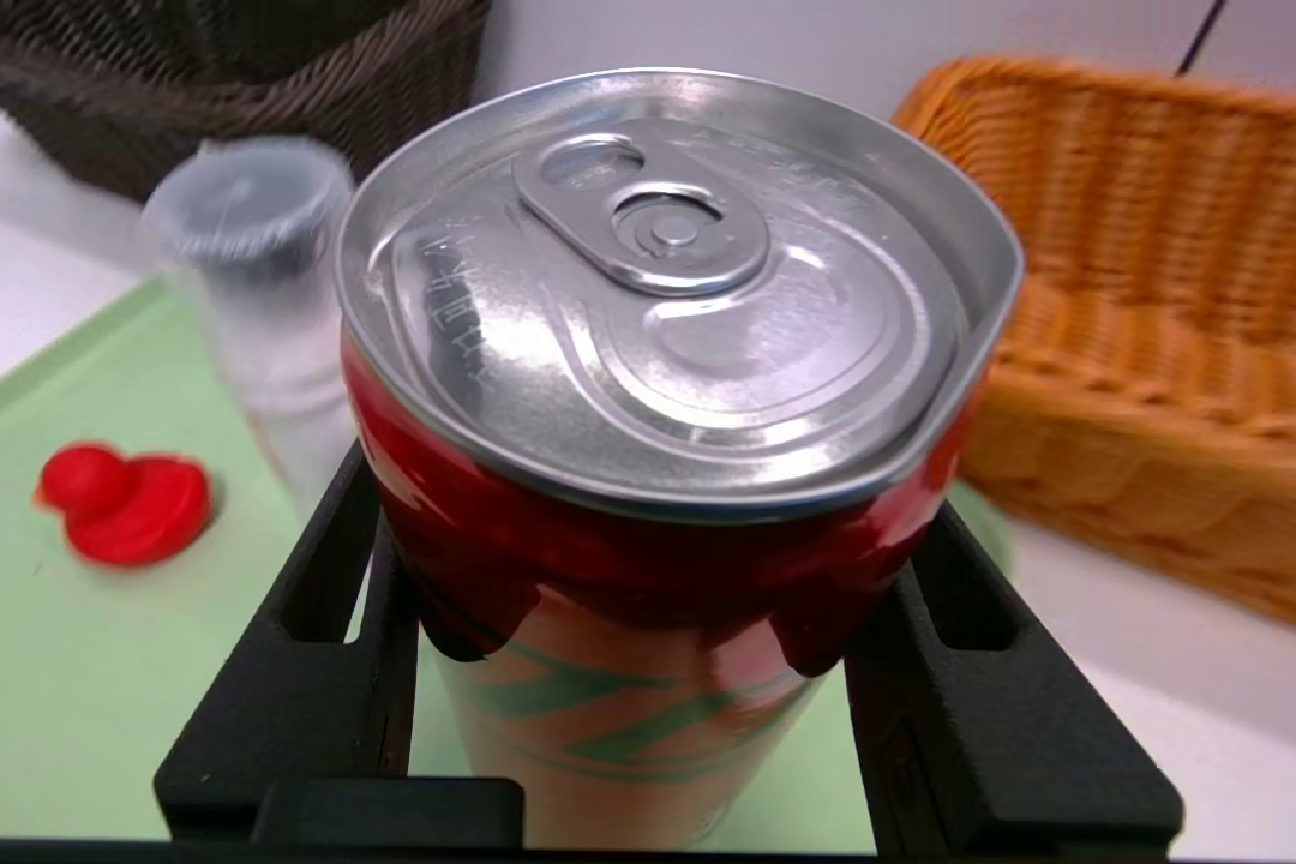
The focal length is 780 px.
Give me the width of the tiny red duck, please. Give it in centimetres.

3.7 centimeters.

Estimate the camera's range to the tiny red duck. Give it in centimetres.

26.8 centimeters.

